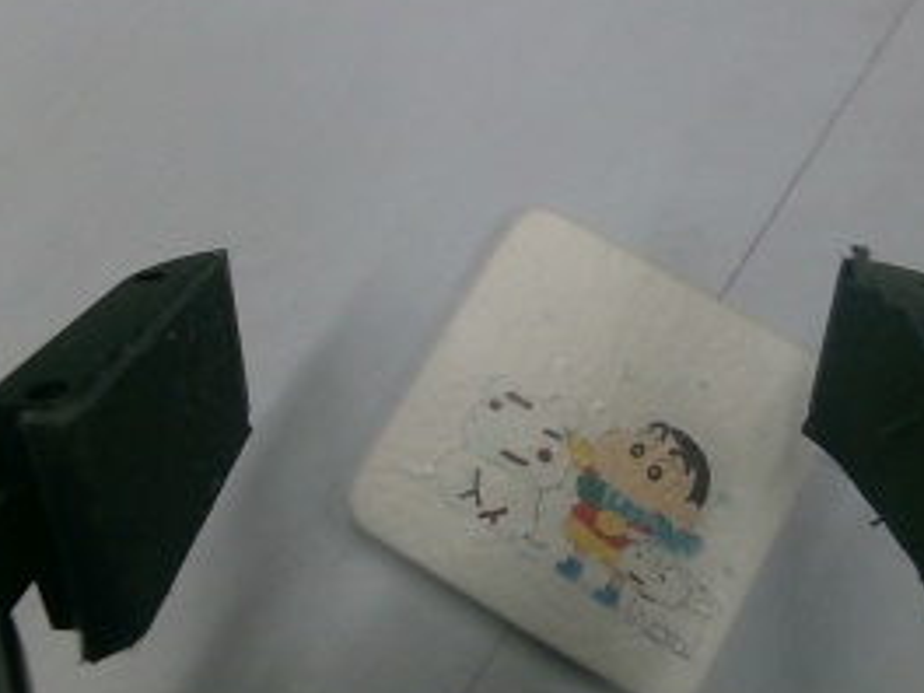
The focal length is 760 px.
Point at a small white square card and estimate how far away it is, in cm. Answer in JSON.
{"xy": [586, 467], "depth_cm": 11.2}
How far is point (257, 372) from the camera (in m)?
0.120
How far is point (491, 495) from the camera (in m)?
0.111
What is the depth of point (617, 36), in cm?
13.3
